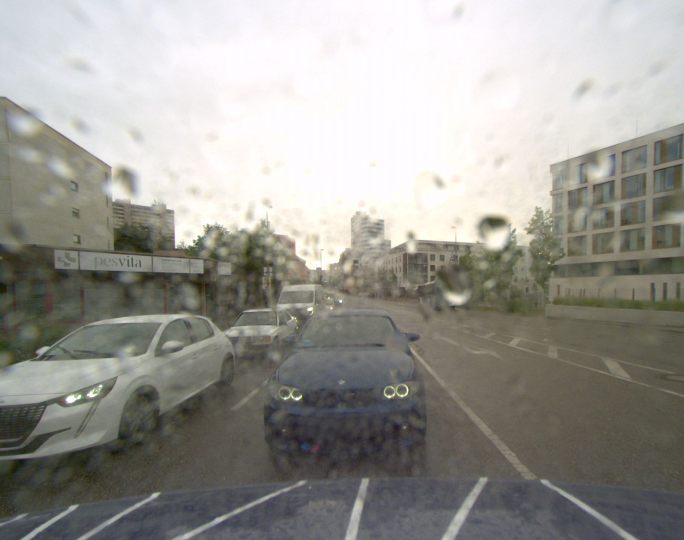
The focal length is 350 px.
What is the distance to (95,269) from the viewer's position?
16.8 m

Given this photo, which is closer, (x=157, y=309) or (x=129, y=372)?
(x=129, y=372)

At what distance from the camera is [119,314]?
60.8 feet

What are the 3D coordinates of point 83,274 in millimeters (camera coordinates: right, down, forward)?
(-12178, 323, 17565)

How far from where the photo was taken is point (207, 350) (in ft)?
19.7

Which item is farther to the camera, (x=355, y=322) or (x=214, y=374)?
(x=214, y=374)

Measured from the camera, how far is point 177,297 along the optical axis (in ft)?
73.9

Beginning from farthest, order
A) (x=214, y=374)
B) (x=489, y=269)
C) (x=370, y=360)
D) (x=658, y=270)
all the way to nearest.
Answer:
(x=658, y=270) > (x=489, y=269) > (x=214, y=374) > (x=370, y=360)

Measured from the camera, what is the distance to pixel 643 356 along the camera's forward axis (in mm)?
8393

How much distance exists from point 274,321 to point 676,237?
47.9m

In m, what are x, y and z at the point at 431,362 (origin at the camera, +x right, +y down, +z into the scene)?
(2.33, 2.40, 8.69)

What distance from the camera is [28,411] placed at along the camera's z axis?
132 inches

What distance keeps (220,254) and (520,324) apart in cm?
3418

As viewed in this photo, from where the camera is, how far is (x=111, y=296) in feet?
60.2

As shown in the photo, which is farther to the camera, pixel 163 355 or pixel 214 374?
pixel 214 374

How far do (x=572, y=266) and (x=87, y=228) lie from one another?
60.8 m

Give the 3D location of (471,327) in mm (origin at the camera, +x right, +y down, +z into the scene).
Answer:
(6480, 2883, 16714)

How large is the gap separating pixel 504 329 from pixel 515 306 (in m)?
11.9

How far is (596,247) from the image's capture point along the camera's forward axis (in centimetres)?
4469

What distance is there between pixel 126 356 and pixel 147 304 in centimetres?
1594

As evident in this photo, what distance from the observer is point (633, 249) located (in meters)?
41.0

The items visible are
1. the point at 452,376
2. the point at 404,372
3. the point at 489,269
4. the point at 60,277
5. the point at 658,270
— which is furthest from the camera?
the point at 658,270

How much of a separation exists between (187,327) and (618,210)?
174 ft
